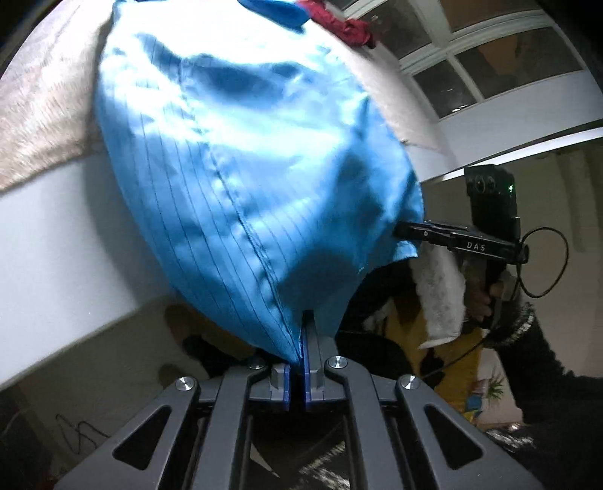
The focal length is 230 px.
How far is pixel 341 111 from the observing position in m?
0.15

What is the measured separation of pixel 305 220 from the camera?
97 millimetres

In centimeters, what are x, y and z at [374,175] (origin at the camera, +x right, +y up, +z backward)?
(5.3, 5.4, -15.0)

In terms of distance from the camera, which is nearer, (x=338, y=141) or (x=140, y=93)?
(x=140, y=93)

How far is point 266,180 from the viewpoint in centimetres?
9.3

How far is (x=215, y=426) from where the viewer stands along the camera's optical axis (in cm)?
4.4

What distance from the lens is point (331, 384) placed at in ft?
0.22

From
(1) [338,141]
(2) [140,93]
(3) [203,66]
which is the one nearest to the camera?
(2) [140,93]

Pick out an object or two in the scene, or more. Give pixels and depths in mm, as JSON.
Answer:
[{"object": "blue garment", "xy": [241, 158], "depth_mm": 89}]

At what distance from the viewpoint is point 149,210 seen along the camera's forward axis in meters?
0.07

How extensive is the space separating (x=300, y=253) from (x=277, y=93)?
10.7 cm

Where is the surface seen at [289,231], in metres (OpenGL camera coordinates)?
(-0.004, 0.009, -0.091)

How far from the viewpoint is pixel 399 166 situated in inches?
6.78

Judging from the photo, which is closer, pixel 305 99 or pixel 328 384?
pixel 328 384

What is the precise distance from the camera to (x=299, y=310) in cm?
9.9

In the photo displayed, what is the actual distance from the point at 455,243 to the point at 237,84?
0.609 ft

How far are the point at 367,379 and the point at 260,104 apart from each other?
14.2cm

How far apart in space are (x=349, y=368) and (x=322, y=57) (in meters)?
0.25
